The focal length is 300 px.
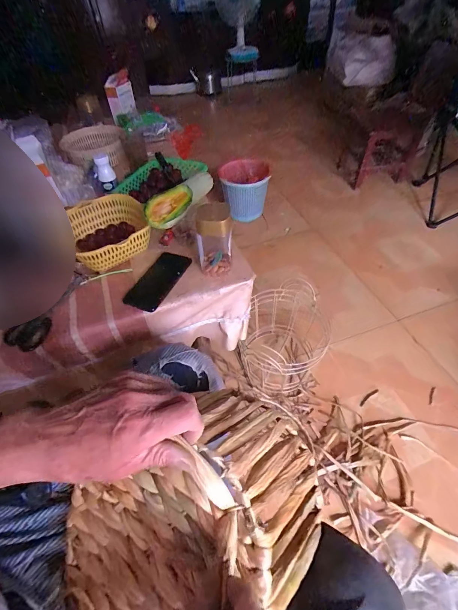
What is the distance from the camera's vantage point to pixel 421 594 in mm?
607

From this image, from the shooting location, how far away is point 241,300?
0.658 m

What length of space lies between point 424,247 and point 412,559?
3.976ft

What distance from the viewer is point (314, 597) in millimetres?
295

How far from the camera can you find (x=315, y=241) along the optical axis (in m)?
1.301

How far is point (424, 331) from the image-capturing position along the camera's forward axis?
40.28 inches

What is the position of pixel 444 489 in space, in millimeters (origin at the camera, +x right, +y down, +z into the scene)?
(526, 451, 732)

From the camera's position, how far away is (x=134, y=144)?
1110 mm

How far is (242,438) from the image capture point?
12.70 inches

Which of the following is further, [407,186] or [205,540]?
[407,186]

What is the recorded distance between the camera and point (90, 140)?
1008 mm

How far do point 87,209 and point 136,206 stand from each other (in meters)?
0.115

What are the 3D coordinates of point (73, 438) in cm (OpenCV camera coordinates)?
(-12.5, 10.7, 24.0)

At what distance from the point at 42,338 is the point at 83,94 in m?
0.814

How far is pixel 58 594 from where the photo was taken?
0.293m

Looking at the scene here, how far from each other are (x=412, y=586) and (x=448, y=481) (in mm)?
254

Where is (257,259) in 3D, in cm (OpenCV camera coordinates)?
(13.3, -21.5, 140.4)

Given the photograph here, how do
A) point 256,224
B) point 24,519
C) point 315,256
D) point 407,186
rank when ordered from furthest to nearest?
point 407,186 > point 256,224 > point 315,256 > point 24,519

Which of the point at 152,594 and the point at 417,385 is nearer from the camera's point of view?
the point at 152,594

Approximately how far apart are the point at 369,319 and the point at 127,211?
876 millimetres

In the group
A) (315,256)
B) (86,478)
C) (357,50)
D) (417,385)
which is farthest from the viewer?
(357,50)

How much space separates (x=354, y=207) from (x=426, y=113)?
1.757ft

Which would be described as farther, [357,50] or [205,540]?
[357,50]
